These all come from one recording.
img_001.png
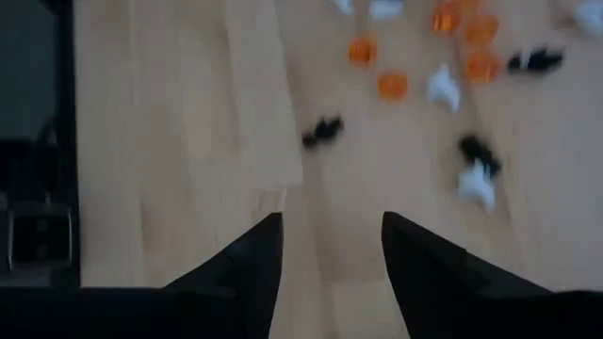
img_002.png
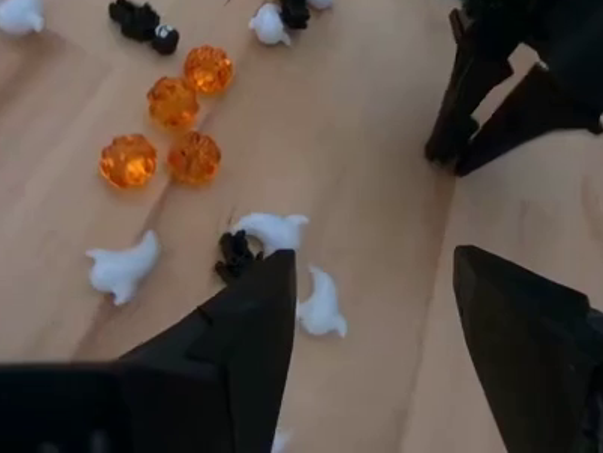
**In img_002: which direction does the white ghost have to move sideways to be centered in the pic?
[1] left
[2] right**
2

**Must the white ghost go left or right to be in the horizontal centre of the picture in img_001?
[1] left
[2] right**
1

